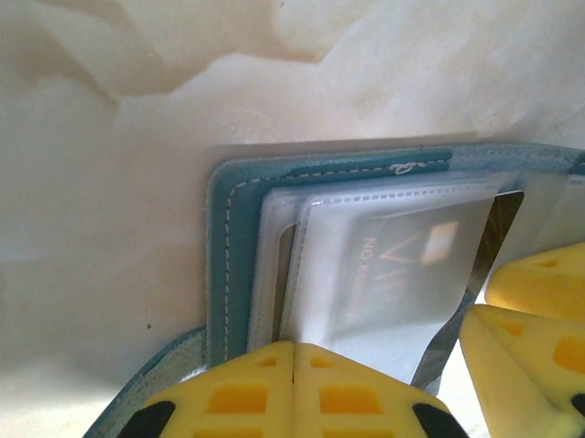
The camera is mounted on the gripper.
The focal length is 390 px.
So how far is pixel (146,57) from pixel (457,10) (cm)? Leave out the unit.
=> 5.9
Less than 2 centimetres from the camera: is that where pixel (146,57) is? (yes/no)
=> no
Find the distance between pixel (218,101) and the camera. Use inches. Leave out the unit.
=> 2.5
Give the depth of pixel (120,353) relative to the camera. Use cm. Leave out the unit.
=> 8.2
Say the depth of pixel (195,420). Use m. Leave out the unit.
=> 0.060
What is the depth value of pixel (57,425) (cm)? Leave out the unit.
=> 8.4
